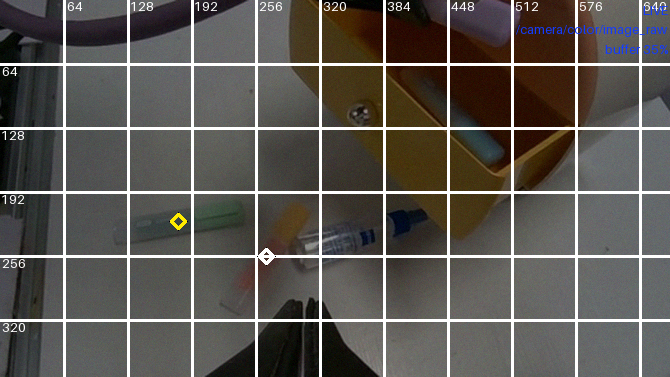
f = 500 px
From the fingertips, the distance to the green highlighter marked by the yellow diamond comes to 33.9 cm.
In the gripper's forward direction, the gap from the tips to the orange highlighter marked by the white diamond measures 20.0 cm.
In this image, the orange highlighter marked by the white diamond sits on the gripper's left.
